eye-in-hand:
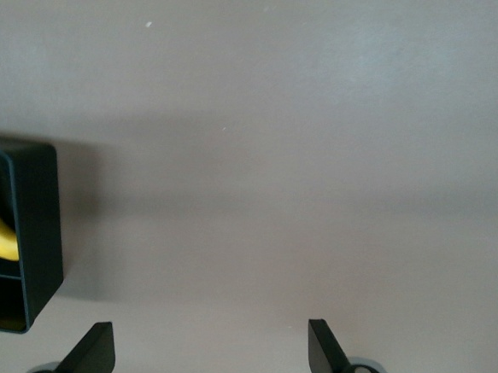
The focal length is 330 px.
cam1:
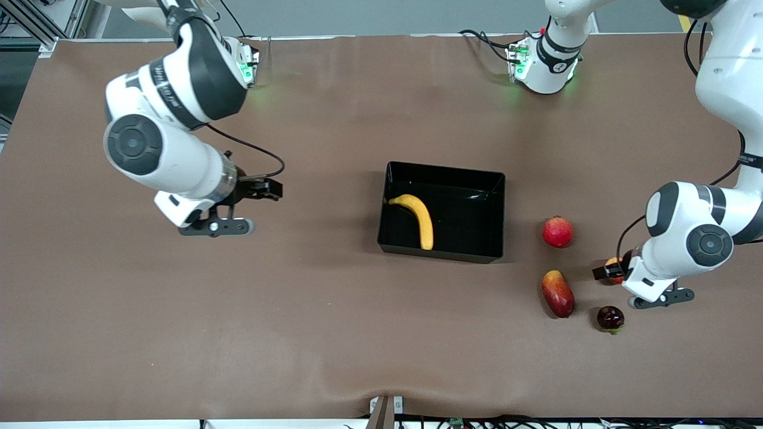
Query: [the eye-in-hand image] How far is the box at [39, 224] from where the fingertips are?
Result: approx 34.9 centimetres
